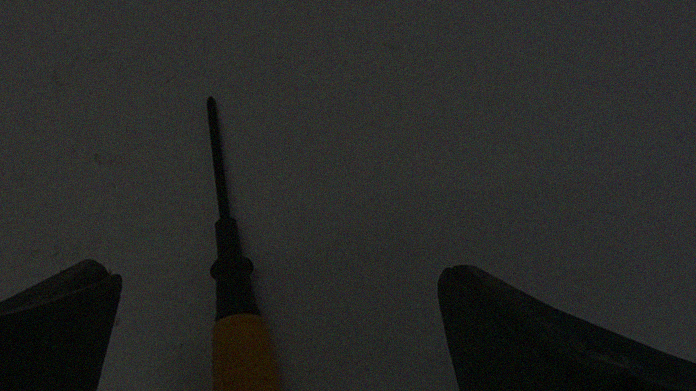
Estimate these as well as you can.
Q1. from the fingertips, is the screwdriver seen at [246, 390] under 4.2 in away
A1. Yes.

